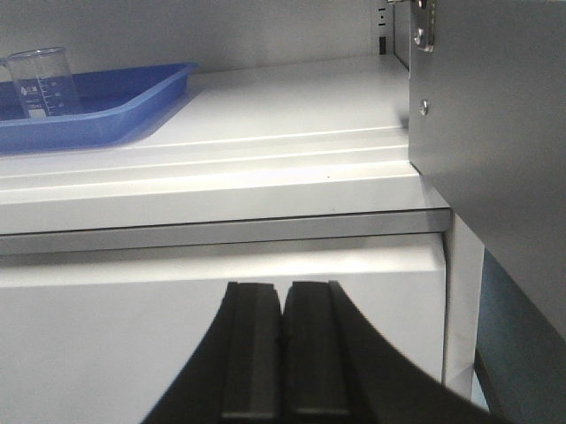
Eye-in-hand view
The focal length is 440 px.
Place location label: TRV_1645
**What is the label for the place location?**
The place location label is TRV_1645.

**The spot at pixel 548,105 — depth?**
0.147 meters.

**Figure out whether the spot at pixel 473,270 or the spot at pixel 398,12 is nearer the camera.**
The spot at pixel 473,270.

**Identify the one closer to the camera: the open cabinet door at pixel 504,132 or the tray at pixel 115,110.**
The open cabinet door.

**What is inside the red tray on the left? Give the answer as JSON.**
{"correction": "the tray is blue, not red", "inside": "a clear container with markings"}

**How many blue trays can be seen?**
Just one

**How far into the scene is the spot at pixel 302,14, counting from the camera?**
0.639 meters.

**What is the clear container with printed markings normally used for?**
It is normally used for holding and measuring liquids.

